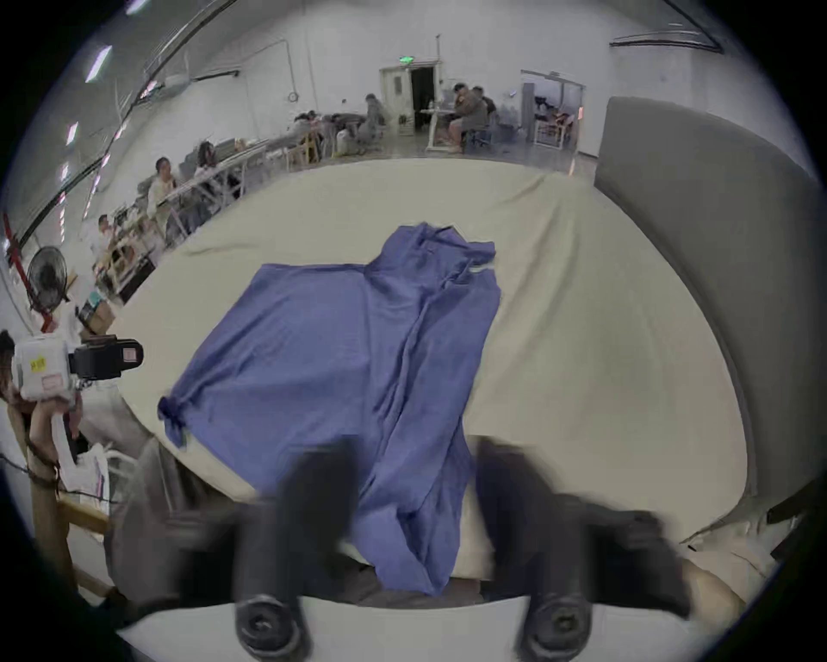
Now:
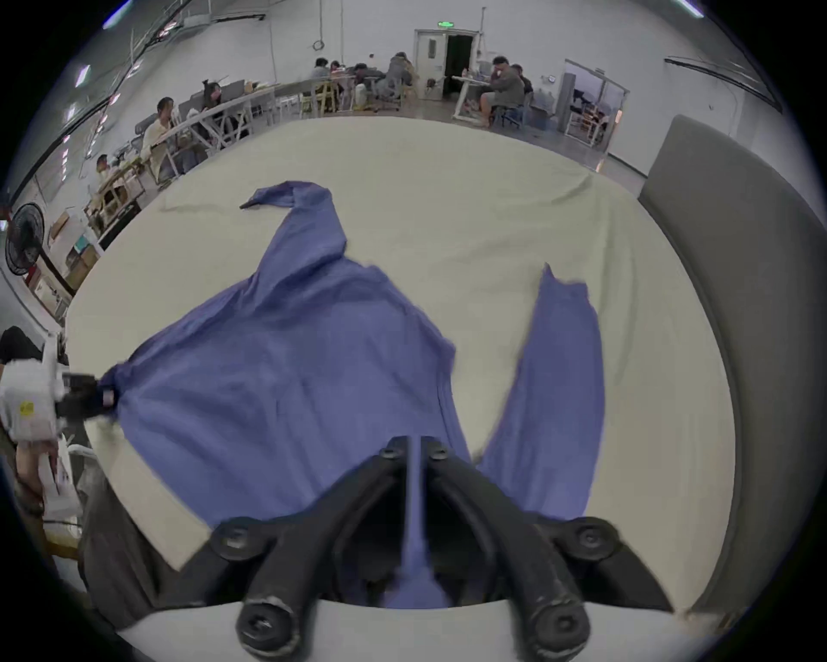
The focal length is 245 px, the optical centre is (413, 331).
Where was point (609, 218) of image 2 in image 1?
[556, 204]
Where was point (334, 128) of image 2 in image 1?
[328, 175]
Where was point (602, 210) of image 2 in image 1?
[550, 199]
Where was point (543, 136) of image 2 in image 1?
[513, 150]
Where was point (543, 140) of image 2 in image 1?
[512, 154]
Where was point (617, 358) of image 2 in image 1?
[557, 285]
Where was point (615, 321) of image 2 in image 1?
[554, 265]
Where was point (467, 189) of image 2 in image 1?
[437, 206]
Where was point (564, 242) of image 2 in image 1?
[511, 226]
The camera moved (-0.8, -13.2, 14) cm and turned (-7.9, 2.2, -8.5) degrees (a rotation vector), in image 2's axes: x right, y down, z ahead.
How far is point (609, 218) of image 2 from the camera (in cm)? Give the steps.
Match in image 1: (556, 204)
Lens distortion: too large to triangulate
Depth by eye ≈ 45.9 cm
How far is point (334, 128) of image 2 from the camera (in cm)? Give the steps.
Match in image 1: (328, 175)
Lens distortion: too large to triangulate
Depth by eye ≈ 73.2 cm
